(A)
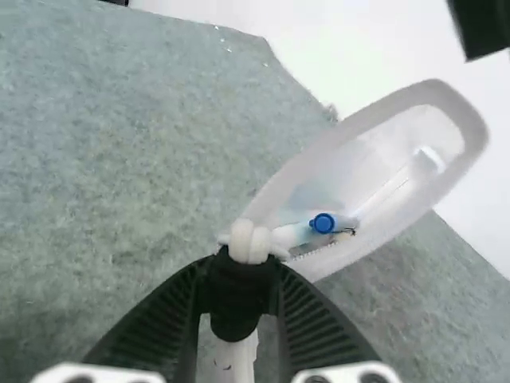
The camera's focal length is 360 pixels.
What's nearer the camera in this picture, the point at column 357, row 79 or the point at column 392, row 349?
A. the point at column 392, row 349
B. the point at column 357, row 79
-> A
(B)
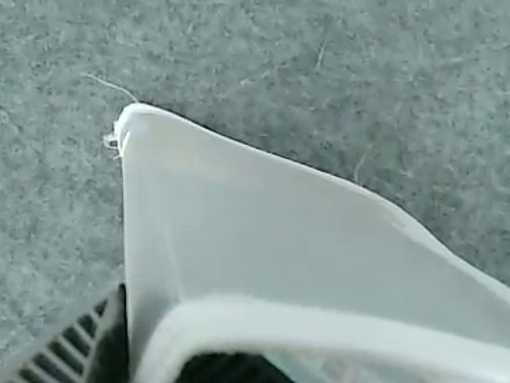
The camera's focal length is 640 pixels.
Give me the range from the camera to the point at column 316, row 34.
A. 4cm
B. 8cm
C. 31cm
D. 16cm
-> C
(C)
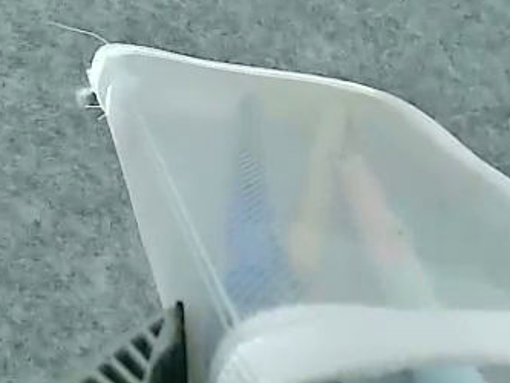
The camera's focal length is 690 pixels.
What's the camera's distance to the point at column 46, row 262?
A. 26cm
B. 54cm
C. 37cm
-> A
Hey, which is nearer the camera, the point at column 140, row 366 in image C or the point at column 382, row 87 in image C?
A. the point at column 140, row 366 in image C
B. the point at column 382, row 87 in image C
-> A
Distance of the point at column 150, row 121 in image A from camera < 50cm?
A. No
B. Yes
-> B
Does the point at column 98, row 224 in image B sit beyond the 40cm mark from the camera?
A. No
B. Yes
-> A
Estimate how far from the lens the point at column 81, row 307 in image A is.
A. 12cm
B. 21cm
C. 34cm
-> B
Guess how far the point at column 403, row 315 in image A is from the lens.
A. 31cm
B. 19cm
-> A
